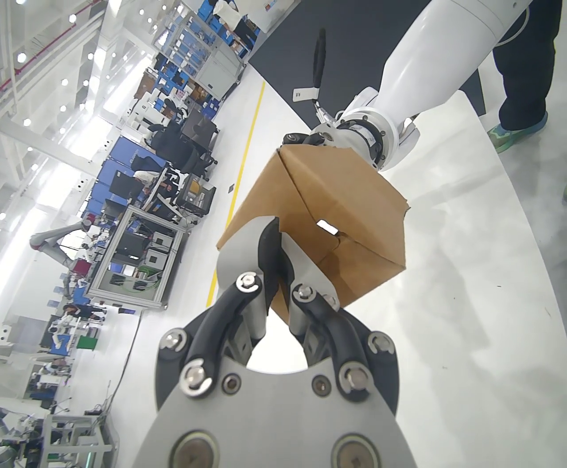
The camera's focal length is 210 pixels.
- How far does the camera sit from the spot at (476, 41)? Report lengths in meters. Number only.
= 0.179
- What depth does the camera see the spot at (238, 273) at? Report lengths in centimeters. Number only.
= 9.9
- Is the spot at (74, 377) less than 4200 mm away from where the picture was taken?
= no
